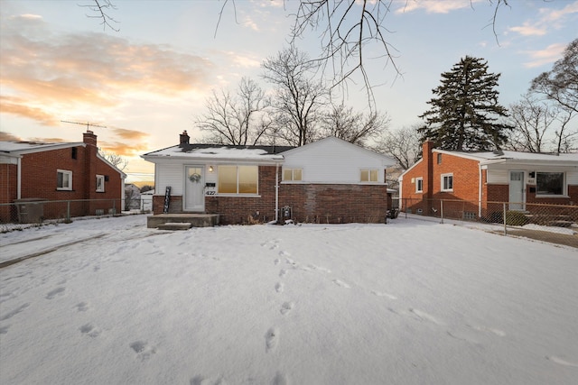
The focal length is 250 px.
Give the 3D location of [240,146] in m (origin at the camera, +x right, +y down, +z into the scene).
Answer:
(-2.80, -2.66, 14.47)

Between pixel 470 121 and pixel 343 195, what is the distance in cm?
2312

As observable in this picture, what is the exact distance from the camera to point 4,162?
11555mm

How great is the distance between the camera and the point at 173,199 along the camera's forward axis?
11523 mm

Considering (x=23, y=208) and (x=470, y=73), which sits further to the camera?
(x=470, y=73)

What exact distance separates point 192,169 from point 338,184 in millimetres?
6969

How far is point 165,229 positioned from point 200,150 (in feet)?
15.8

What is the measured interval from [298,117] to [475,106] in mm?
18820

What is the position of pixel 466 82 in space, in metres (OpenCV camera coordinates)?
(19.27, -11.96, 27.16)

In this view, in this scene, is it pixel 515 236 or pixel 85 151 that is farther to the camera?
pixel 85 151

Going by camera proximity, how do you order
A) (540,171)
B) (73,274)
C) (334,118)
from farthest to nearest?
(334,118), (540,171), (73,274)

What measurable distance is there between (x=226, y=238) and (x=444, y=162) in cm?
1575

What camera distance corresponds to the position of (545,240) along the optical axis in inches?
307

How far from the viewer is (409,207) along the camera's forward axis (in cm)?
2117

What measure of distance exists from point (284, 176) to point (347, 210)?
3472 millimetres

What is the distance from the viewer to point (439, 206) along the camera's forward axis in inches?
676

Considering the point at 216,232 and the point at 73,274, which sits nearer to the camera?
the point at 73,274

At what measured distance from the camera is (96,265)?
15.8 feet

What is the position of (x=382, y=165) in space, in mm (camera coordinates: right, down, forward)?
(4645, -1346, 12430)

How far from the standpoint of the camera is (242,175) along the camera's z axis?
11.8 meters

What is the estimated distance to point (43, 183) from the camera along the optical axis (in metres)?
13.2

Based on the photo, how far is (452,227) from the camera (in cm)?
1064

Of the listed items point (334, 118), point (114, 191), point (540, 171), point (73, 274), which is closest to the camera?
point (73, 274)
